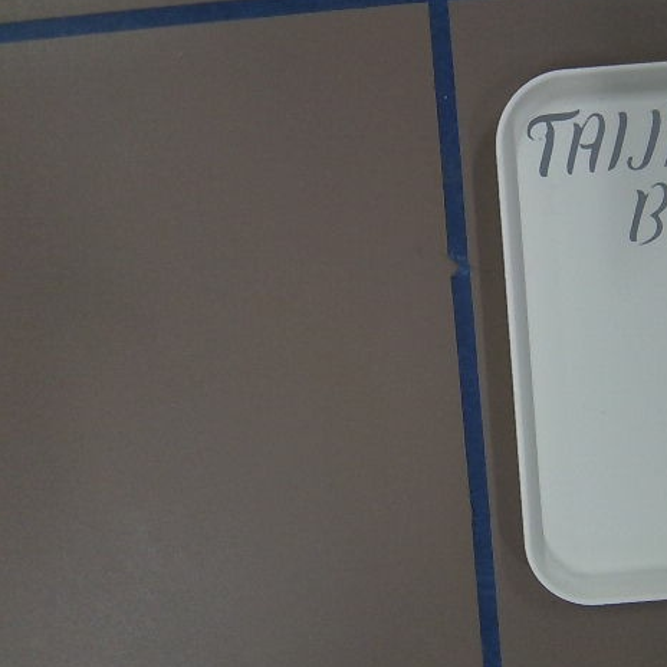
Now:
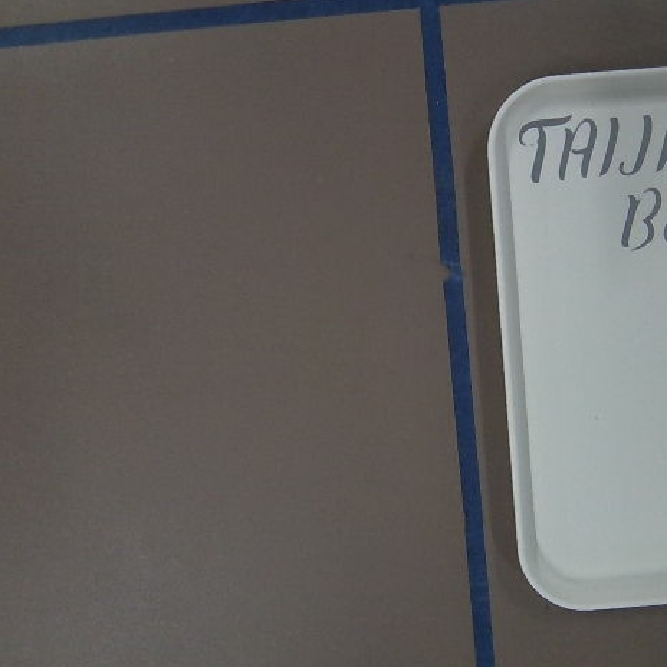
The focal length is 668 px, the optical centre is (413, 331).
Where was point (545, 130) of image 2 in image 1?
[553, 124]
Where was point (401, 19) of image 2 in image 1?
[410, 13]
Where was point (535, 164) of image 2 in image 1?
[543, 158]
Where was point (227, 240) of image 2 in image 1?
[236, 234]
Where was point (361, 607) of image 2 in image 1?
[368, 600]
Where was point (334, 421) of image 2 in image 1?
[341, 415]
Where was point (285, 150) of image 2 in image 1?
[293, 144]
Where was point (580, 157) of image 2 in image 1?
[588, 151]
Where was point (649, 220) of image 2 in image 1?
[657, 215]
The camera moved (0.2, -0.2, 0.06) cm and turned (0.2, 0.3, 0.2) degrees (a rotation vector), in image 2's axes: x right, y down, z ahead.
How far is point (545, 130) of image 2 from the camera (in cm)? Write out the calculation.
Match in image 1: (553, 124)
Lens distortion: small
Without the rotation = (553, 124) rotated by (-0.2, -0.3, -0.2) degrees = (548, 126)
Parallax in y = 126 − 130 = -4 px, too small to triangulate
Depth ≈ 33.2 cm
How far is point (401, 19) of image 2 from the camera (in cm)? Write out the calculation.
Match in image 1: (410, 13)
Lens distortion: small
Without the rotation = (410, 13) rotated by (-0.2, -0.3, -0.2) degrees = (405, 16)
Parallax in x = 405 − 401 = 4 px, too small to triangulate
Depth ≈ 33.0 cm
